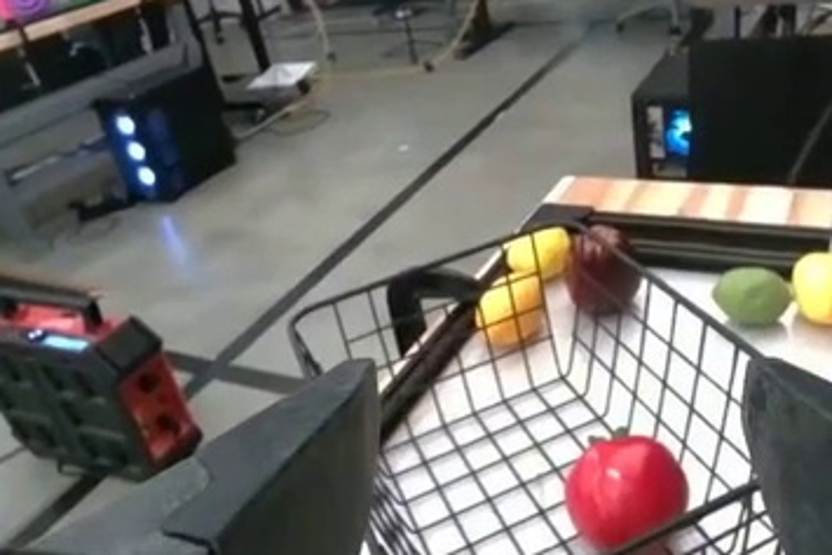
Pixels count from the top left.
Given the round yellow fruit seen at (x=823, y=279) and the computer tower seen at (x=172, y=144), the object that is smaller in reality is the round yellow fruit.
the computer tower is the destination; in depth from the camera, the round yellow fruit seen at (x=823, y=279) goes farther
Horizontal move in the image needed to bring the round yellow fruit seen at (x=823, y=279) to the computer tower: left.
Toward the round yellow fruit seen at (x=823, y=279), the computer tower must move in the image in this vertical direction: down.
